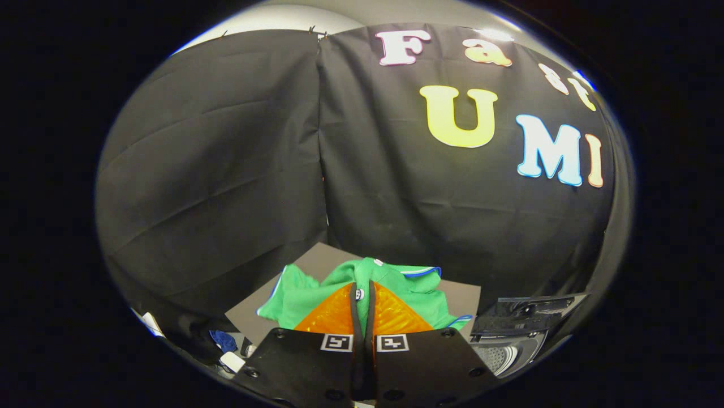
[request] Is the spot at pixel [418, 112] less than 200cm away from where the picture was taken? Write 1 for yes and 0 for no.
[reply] 1
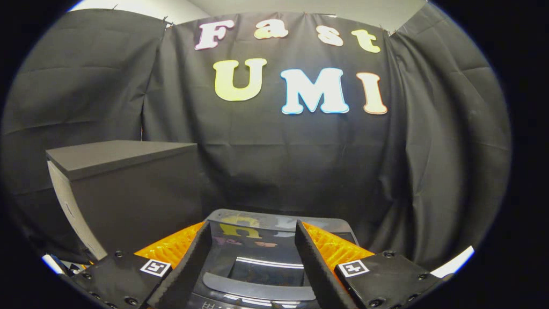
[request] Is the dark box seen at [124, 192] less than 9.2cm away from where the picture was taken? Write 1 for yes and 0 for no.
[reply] 0
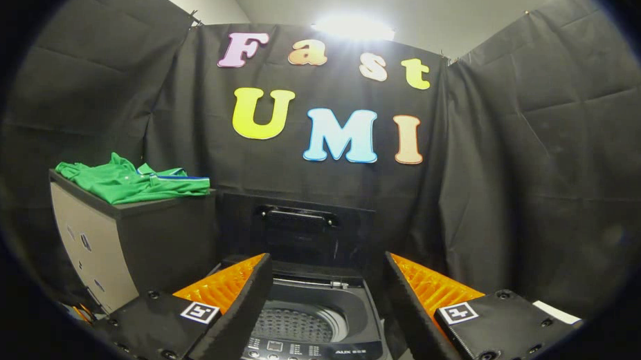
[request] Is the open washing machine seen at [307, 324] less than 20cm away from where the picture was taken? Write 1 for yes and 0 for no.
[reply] 0
